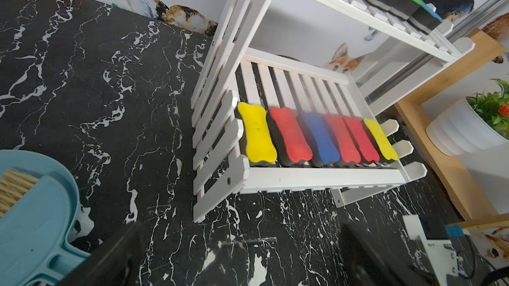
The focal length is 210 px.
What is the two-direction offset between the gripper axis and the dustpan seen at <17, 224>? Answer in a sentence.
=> Move the gripper 230 mm to the left and 99 mm down.
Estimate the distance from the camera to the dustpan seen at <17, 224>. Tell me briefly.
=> Maybe 210 mm.
